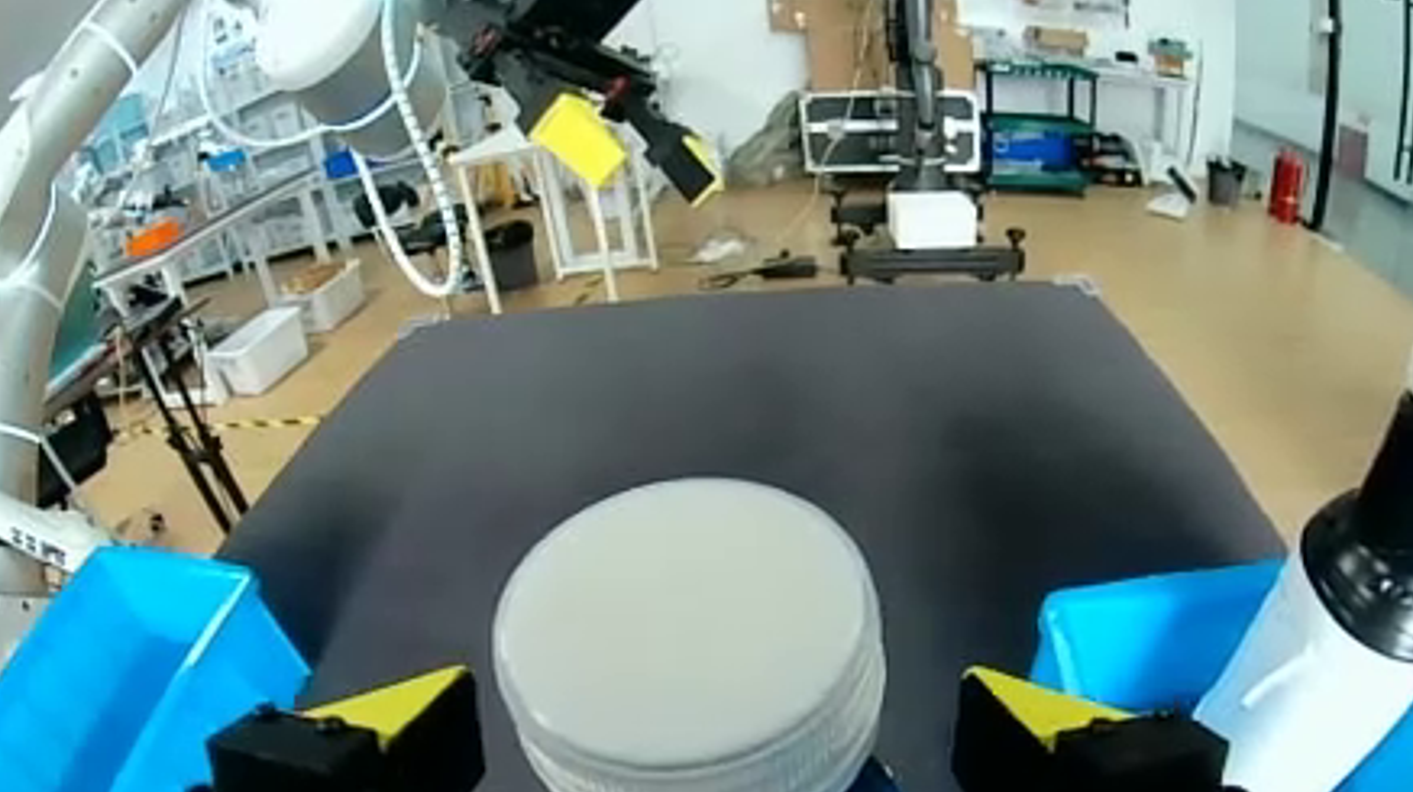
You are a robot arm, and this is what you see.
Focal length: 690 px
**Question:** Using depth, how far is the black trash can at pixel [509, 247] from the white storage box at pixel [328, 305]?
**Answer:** 0.97 m

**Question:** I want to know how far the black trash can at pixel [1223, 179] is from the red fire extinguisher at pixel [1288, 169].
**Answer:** 0.45 m

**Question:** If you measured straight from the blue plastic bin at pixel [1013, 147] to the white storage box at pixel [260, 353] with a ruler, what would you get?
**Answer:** 3.93 m

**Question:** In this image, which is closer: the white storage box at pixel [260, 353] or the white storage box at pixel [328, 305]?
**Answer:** the white storage box at pixel [260, 353]

